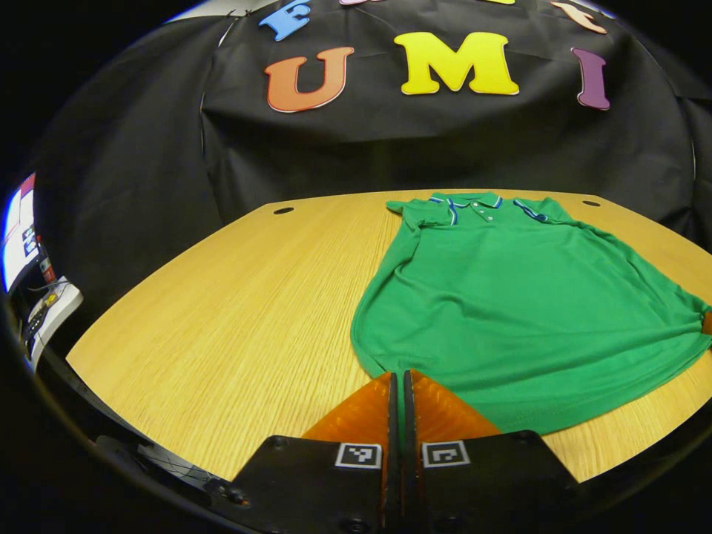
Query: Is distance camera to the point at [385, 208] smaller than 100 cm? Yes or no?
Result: Yes
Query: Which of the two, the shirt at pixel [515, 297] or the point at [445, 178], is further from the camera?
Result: The point at [445, 178]
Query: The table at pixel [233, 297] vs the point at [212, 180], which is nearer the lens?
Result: The table at pixel [233, 297]
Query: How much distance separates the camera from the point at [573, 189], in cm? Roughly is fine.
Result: 52 cm
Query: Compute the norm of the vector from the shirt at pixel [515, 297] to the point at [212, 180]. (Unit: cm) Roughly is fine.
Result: 100 cm
